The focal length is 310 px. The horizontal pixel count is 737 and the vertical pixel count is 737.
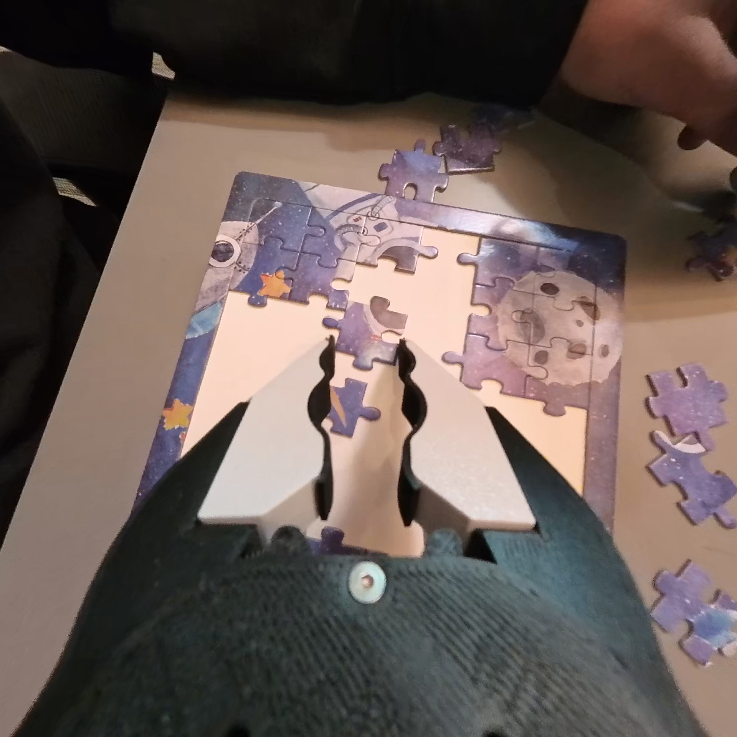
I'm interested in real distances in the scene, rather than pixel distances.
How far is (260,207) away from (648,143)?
0.735 ft

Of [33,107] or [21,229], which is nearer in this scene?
[21,229]

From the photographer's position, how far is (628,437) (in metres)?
0.15

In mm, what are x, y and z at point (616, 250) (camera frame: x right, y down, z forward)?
(132, -63, 165)

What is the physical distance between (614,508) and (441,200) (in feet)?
0.58

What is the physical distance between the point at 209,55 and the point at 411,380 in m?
0.21

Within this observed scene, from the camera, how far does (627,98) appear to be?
143 millimetres

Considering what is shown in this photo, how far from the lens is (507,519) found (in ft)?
0.21

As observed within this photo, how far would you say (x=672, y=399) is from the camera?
0.15 meters

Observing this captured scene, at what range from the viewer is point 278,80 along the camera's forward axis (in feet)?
0.57

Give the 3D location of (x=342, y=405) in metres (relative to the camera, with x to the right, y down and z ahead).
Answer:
(-0.012, 0.018, 0.149)

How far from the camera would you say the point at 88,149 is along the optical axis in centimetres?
21.5

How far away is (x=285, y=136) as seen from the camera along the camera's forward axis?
17.9 cm

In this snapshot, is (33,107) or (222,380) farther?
(33,107)

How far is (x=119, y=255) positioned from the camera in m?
0.17

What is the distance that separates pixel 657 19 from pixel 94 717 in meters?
0.24

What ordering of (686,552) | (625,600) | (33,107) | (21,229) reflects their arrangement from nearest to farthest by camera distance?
(625,600)
(686,552)
(21,229)
(33,107)

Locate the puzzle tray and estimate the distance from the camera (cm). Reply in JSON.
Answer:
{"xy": [602, 399], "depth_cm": 15.0}
